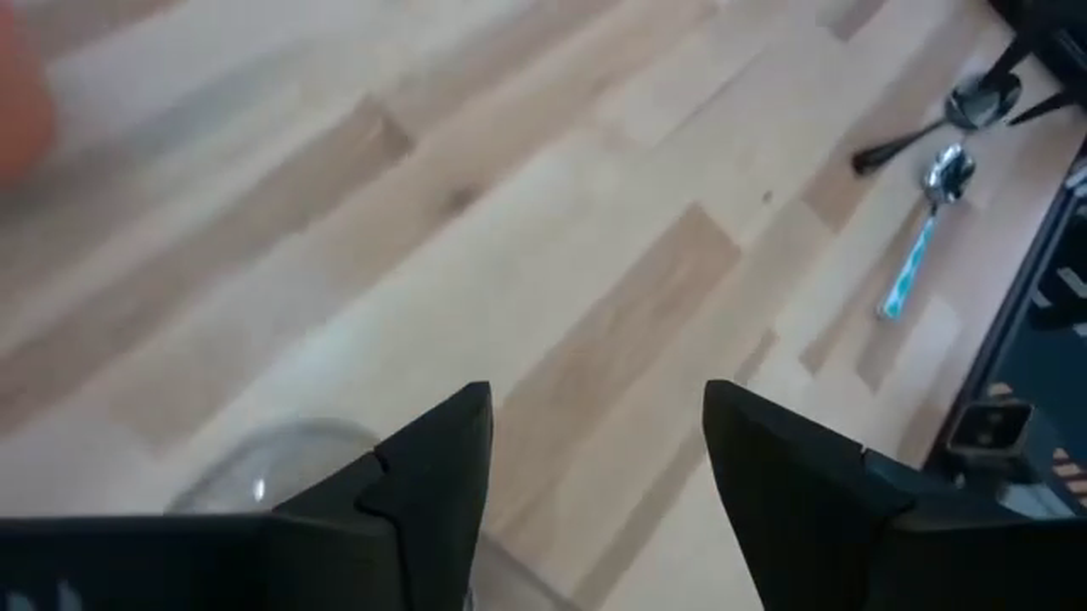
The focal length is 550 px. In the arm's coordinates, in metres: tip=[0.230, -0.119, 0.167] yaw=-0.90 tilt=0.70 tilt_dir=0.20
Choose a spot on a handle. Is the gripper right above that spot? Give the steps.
Handle: pixel (892, 306)
Going straight down, the gripper lands at: (444, 438)
Error right in the picture: about 0.313 m
Error up in the picture: about 0.094 m
Picture right, in the arm's axes = (cos(yaw), sin(yaw)) = (cos(-0.90), sin(-0.90)) = (0.622, -0.783)
Picture up, in the arm's axes = (-sin(yaw), cos(yaw)) = (0.783, 0.622)
Move = error right * picture right + error up * picture up = 0.313 * (0.622, -0.783) + 0.094 * (0.783, 0.622) = (0.268, -0.187) m
Target = tip + move = (0.230, -0.119) + (0.268, -0.187) = (0.498, -0.306) m
Length of the move = sqrt(0.268^2 + (-0.187)^2) = 0.327 m
Lined up (within 0.02 m)? 0.327 >= 0.02, so no
